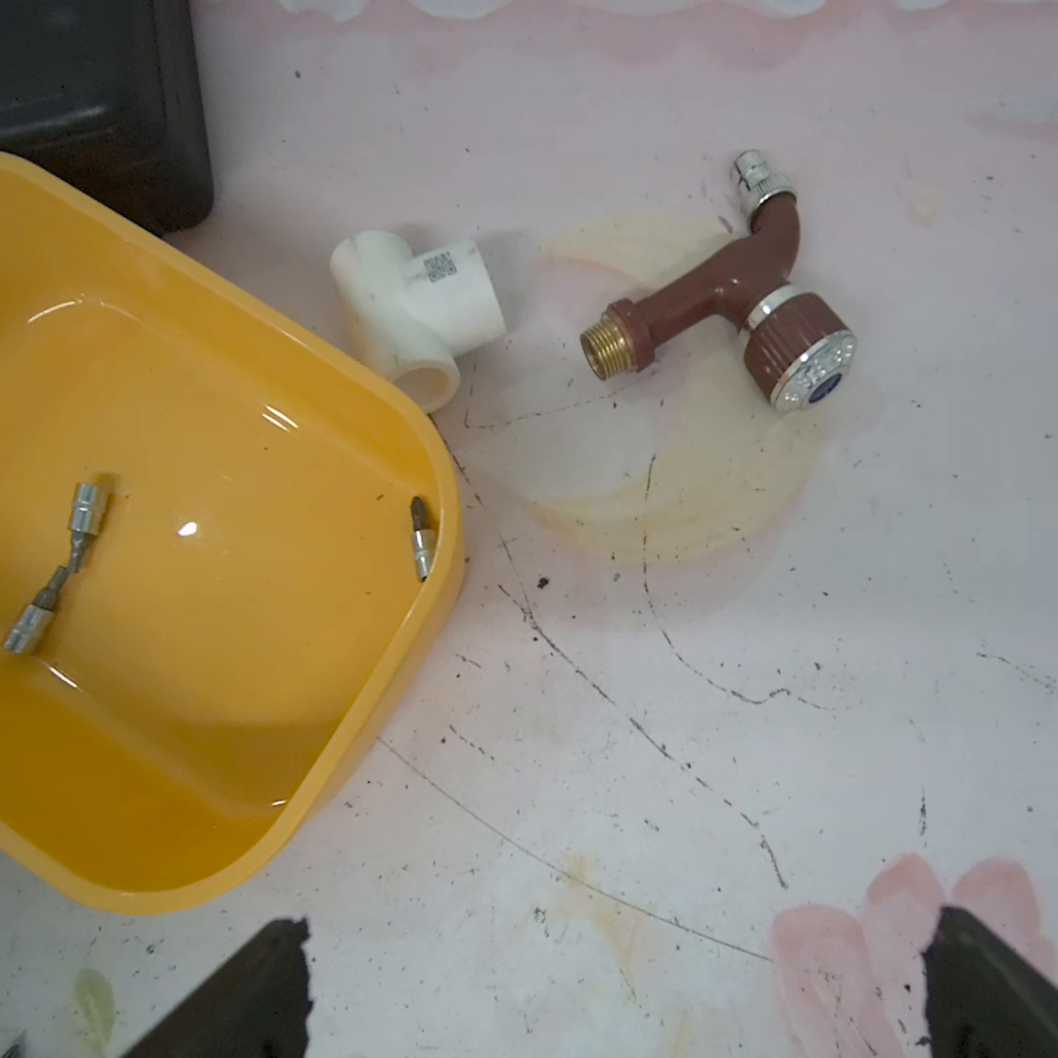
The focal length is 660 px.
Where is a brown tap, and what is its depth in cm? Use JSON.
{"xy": [726, 294], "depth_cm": 26.5}
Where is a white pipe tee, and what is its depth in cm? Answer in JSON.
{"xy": [416, 294], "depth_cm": 24.8}
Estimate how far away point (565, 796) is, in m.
0.250
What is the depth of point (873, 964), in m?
0.239
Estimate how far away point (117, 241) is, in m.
0.233
